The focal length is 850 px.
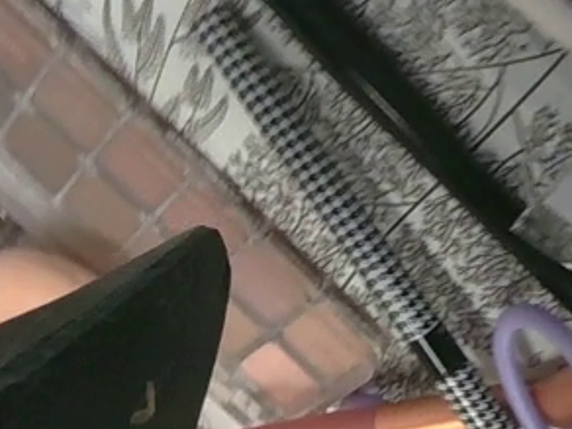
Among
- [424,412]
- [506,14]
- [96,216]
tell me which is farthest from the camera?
[96,216]

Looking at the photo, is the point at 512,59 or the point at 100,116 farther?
the point at 100,116

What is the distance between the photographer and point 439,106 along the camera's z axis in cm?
17.5

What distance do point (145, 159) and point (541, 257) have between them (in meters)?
0.10

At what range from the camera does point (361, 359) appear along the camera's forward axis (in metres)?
0.22

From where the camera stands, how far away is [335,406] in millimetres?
229

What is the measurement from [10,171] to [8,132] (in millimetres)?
14

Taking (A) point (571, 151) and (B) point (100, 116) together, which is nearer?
(A) point (571, 151)

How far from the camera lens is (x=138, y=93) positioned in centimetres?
21.2

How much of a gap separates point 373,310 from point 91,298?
0.11 meters

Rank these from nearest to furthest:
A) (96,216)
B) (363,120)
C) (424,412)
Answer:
(363,120)
(424,412)
(96,216)

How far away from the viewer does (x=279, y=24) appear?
7.17 inches

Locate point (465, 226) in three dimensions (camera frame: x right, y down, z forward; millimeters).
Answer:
(40, 3, 188)

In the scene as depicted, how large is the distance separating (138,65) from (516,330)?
4.19 inches

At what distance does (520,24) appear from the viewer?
0.16 m

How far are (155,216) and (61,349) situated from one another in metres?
0.13

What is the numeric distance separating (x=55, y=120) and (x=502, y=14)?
11.6cm

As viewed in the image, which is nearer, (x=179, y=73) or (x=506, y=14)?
(x=506, y=14)

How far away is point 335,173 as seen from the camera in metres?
0.19

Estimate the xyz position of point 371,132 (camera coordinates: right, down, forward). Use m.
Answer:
(0.019, -0.018, 0.186)

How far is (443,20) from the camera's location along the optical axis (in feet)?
0.54

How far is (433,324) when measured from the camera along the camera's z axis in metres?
0.19

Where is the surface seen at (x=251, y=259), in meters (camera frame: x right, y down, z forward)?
(-0.007, 0.011, 0.217)
